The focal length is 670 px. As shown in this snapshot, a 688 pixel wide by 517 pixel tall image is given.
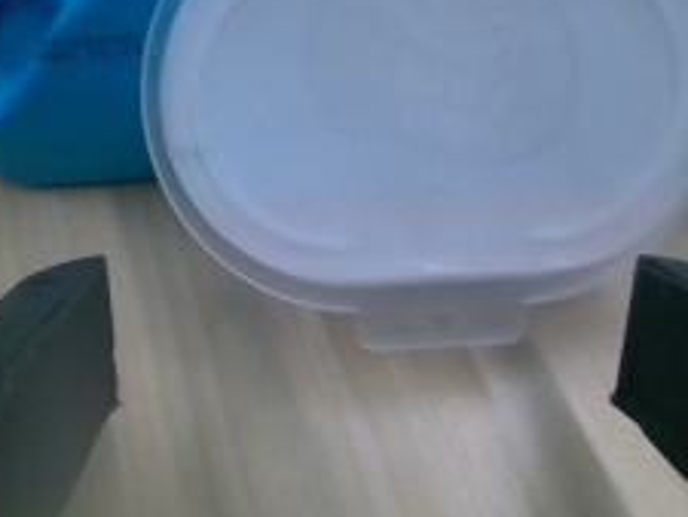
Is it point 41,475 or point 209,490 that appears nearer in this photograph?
point 41,475

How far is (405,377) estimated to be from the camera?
12.4 centimetres

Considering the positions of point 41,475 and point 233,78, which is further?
point 233,78

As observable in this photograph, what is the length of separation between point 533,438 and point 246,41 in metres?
0.083

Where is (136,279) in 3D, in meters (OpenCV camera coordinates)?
(-0.043, 0.004, 0.134)

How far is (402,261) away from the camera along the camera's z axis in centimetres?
11.2

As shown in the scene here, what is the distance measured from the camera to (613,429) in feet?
0.390

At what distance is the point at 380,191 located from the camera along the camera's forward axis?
111 millimetres

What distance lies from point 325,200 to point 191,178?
0.88 inches

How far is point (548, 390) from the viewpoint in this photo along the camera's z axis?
123 millimetres

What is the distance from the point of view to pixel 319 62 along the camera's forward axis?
104 mm

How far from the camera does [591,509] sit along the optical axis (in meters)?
0.112

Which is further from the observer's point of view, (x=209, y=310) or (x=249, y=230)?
(x=209, y=310)

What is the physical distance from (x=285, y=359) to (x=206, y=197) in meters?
0.036

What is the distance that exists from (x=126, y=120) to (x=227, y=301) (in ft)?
0.135

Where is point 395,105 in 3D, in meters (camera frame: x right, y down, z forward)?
(0.008, -0.025, 0.107)

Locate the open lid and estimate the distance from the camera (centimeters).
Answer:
[441,111], 10.8 centimeters

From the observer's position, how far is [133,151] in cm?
13.6
